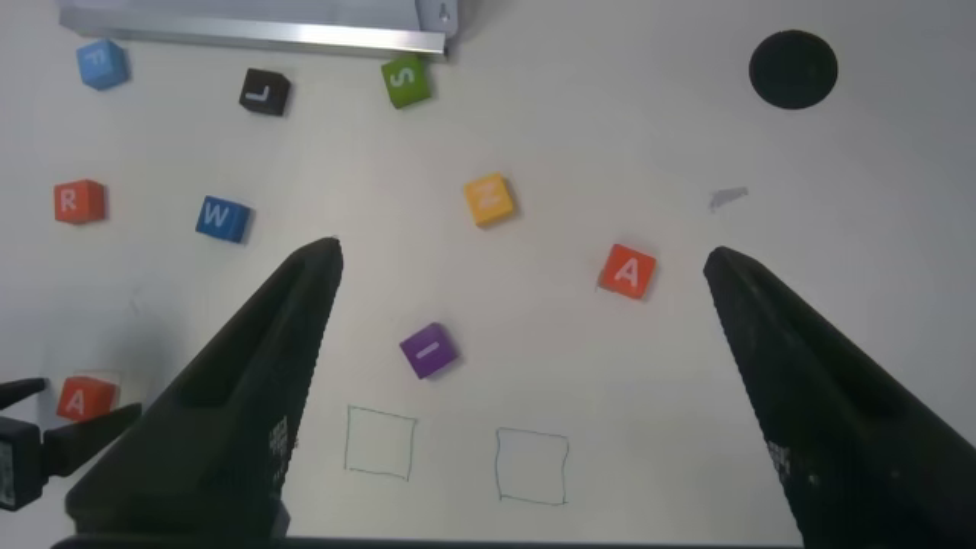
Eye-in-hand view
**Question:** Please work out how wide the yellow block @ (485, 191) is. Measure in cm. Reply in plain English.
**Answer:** Somewhere near 2.8 centimetres.

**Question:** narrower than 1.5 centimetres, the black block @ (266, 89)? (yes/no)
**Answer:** no

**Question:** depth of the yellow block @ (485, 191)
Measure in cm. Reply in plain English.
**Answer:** Its depth is about 35.2 centimetres.

